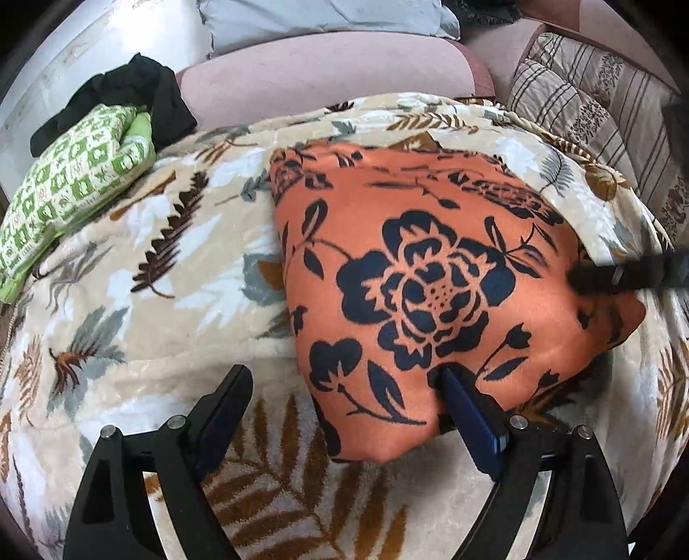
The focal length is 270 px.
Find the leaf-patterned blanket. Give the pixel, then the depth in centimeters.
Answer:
(151, 267), 22.0 centimeters

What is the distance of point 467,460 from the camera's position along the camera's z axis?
0.360 feet

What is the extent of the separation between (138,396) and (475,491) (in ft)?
0.724

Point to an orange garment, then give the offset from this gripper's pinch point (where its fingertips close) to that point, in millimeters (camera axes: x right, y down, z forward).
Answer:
(431, 280), offset (37, -42, -25)

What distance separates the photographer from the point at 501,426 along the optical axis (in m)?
0.064

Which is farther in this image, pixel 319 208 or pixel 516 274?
pixel 319 208

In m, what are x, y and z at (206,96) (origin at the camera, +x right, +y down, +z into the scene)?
(-0.253, -0.370, 0.335)

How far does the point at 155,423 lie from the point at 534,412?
24.2 cm

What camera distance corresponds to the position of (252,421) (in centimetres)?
13.2

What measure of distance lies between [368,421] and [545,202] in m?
0.195

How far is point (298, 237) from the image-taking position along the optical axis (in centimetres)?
13.3

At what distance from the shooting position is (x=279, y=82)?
35.7cm

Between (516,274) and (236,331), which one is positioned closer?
(516,274)

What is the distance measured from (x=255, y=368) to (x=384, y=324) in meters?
0.091

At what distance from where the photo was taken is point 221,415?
0.259 feet

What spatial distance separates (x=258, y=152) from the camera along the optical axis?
321 millimetres

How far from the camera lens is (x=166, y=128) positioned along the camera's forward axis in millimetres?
334

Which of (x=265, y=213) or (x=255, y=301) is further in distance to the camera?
(x=265, y=213)

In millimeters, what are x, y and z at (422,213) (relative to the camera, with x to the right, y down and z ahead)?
(39, -41, 122)

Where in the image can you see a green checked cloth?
[73, 181]
